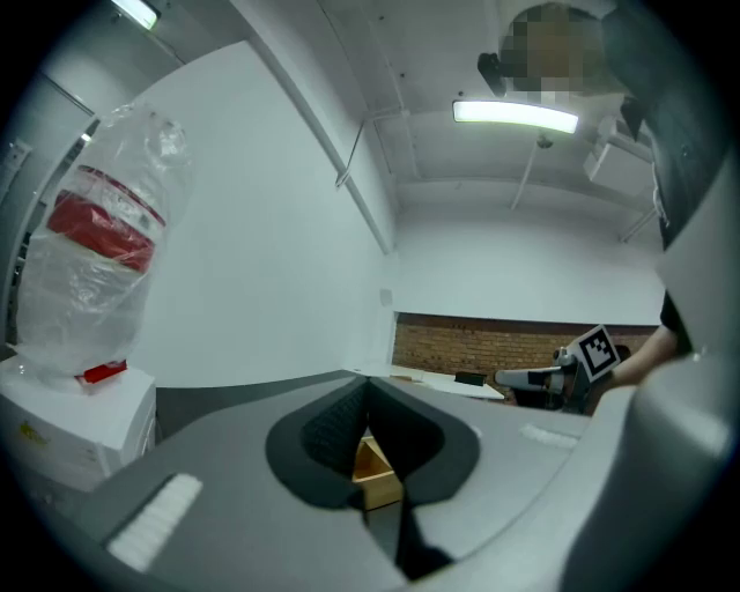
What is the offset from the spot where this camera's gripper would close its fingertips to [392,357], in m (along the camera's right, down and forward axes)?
(0.285, 0.662, 1.805)

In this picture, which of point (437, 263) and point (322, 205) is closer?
point (322, 205)

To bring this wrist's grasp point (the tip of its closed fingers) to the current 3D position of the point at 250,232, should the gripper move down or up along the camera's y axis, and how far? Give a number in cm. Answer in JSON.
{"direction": "up", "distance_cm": 27.9}

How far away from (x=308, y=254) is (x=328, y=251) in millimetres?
185

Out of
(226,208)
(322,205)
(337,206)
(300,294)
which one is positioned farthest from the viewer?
(337,206)

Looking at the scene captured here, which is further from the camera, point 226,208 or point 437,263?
point 437,263

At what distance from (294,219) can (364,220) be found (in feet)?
2.694

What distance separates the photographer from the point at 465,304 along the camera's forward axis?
5.599 ft

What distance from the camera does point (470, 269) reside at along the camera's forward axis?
177.4 centimetres

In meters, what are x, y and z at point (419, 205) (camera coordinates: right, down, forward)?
(0.726, -1.247, 2.226)

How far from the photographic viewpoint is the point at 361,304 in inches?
57.58

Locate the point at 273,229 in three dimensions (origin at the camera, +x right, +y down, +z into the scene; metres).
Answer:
(-0.381, -0.268, 0.646)

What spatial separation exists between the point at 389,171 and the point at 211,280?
207.7cm

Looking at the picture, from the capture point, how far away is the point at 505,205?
1.787 metres

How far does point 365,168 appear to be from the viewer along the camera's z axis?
127.6cm

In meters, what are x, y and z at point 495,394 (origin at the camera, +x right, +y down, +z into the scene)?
(0.830, 0.646, 0.893)

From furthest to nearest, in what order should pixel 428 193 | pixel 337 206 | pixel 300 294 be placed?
pixel 428 193
pixel 337 206
pixel 300 294

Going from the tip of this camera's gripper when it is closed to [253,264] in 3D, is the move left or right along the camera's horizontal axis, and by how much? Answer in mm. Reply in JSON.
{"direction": "left", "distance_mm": 427}

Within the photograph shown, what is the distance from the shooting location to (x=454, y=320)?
5.896ft

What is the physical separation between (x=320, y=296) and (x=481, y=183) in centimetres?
220.4

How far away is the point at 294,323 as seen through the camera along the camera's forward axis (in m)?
0.793

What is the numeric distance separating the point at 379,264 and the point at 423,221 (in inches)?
36.45

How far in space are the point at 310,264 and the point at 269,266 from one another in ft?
0.818

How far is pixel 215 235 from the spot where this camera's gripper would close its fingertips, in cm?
63.2

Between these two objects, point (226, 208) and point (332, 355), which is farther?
point (332, 355)

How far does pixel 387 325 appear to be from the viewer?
1858 mm

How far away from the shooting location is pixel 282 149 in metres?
0.603
